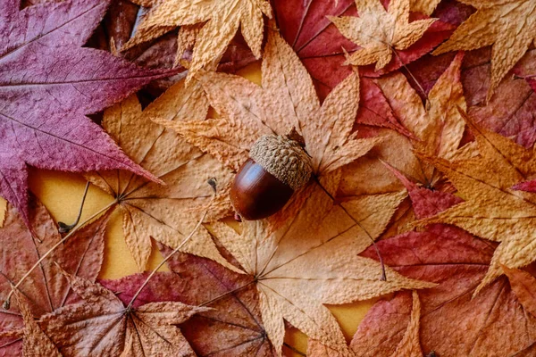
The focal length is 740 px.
Need depth of the maple leaf at (x=278, y=119) from the camera. Roughly is fine. -> 21 cm
Estimate depth: the acorn at (x=271, y=176). Roughly is fine. -> 20 cm
Tell me how far into the scene the leaf stem at (x=177, y=248) sits, measured from the camera. Roughly is fine. -> 21 cm
Find the distance between the spot at (x=337, y=20) and the camera. Roughly is fine. -> 21 cm
How far is the textured acorn cap at (x=283, y=160) from the leaf stem at (x=177, y=248)? Roughly is fine. -> 4 cm
camera to the textured acorn cap at (x=283, y=160) distance pls
Roughly is fine. -> 20 cm
